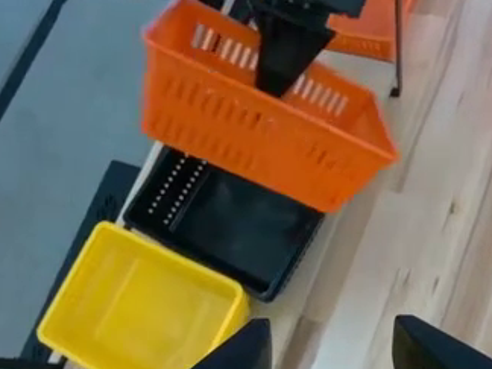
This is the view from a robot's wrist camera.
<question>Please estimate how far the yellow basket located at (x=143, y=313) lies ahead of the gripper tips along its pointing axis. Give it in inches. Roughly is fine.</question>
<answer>12</answer>
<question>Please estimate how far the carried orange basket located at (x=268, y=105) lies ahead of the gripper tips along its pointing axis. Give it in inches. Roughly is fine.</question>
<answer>7</answer>
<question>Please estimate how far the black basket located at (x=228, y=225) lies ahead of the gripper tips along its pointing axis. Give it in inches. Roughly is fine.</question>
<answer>15</answer>
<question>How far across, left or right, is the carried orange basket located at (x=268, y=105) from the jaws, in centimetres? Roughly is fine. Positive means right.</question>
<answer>-2</answer>
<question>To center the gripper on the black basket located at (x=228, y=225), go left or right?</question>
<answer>left</answer>
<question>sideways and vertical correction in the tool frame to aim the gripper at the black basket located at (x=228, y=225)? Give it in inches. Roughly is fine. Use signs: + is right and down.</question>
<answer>(-3, 3)</answer>
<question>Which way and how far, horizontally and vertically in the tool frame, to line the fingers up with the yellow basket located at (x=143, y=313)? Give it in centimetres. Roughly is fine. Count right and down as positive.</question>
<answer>(-14, 15)</answer>
